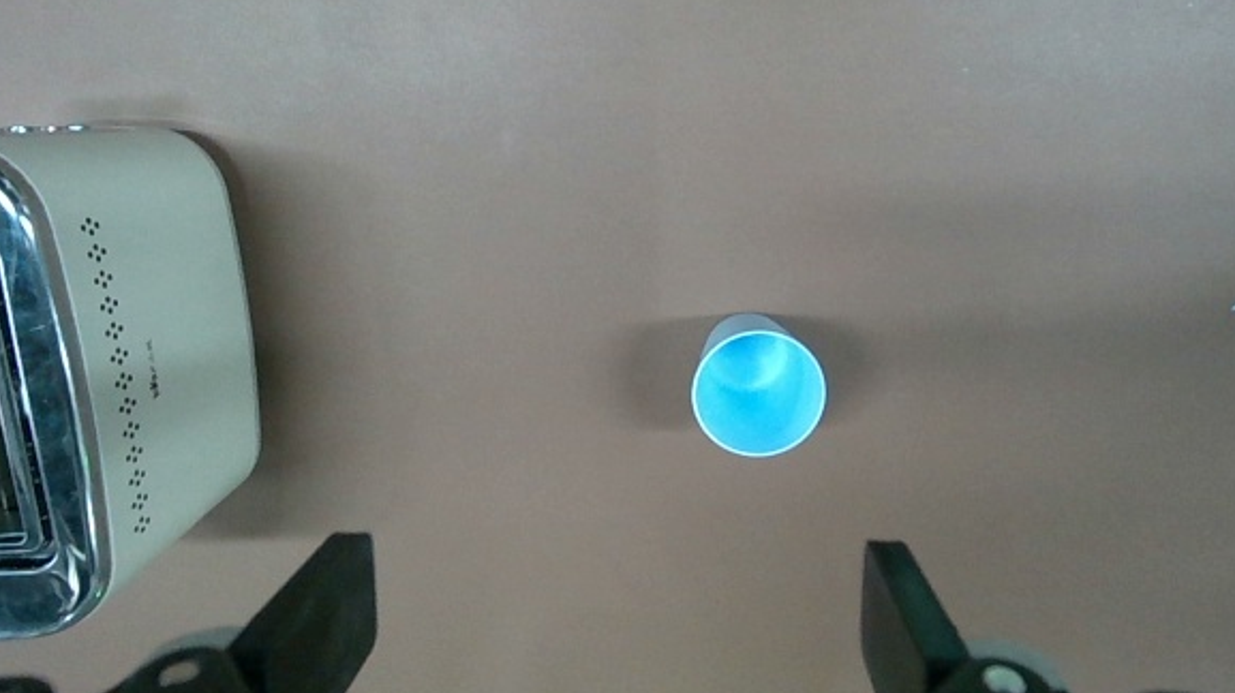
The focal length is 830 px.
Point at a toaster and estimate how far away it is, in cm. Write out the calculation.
Location: (120, 428)
Edge pixels: (119, 129), (119, 587)
Span in the image = 587 − 129 = 458 px
Real span ≈ 24.8 cm
Distance from the camera = focal length × real span / span in the image = 830 × 24.8 / 458 = 44.9 cm
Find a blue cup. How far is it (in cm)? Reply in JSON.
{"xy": [758, 379], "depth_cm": 57.0}
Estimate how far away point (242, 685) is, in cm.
10.9
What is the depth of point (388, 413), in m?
0.575
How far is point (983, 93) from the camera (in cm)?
52.8
